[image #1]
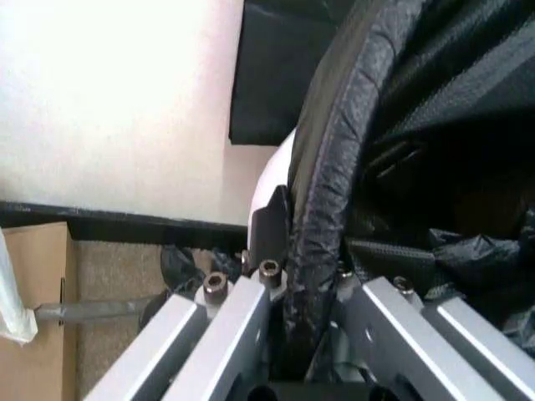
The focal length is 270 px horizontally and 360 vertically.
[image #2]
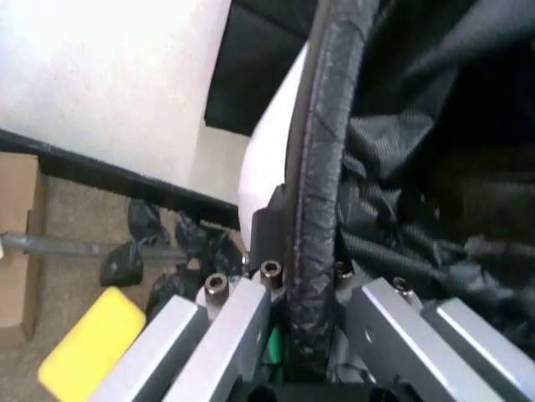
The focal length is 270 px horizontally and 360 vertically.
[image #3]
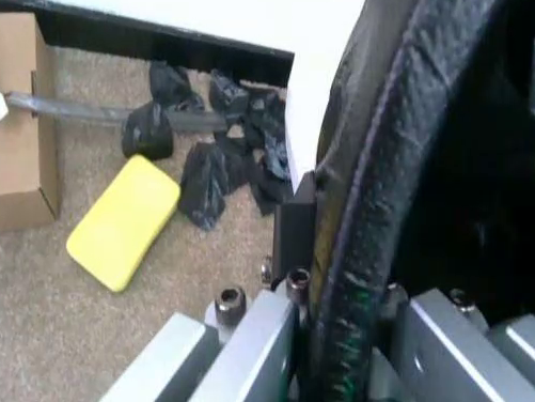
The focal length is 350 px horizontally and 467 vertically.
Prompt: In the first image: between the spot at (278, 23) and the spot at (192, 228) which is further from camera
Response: the spot at (192, 228)

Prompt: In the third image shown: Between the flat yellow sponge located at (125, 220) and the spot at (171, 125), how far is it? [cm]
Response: roughly 11.8 centimeters

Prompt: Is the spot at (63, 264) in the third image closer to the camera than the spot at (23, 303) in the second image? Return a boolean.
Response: false

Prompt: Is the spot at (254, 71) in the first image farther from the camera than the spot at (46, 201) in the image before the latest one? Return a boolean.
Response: false

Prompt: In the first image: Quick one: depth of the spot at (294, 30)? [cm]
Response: roughly 26.9 centimeters

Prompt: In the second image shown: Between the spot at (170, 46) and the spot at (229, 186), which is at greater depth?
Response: the spot at (229, 186)

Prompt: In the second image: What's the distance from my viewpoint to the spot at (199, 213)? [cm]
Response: roughly 52.6 centimeters

